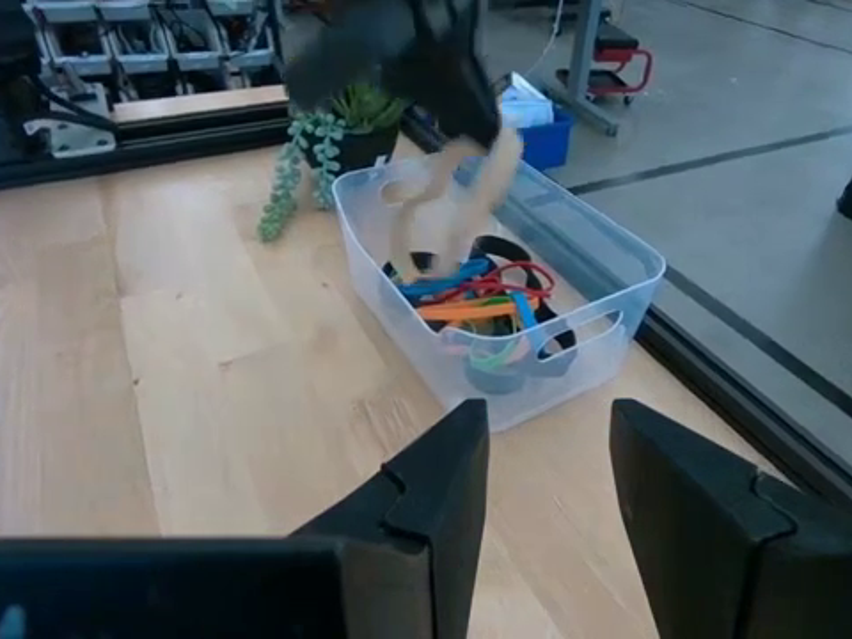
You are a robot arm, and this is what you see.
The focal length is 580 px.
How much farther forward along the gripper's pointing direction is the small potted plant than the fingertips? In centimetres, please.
41.9 cm
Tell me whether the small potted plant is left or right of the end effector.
left
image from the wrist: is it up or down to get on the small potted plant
up
